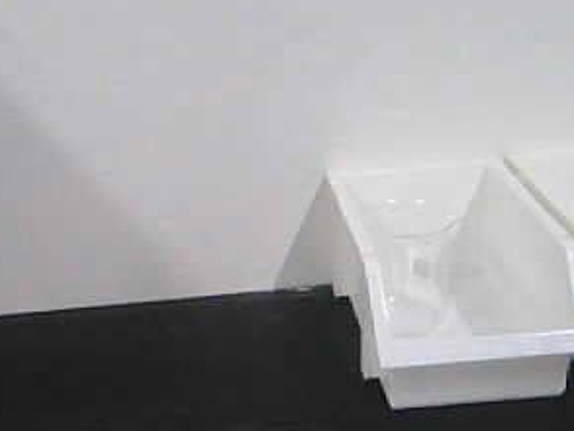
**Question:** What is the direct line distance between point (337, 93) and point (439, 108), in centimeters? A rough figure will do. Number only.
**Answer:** 9

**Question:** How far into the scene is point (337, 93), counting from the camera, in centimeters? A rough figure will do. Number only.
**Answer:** 83

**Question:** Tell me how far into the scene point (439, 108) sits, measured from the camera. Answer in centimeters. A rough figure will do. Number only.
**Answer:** 85

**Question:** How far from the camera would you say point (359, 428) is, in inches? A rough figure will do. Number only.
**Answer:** 28

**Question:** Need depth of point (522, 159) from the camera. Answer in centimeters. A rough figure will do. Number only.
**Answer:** 87

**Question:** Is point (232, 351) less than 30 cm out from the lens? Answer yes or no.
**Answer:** no

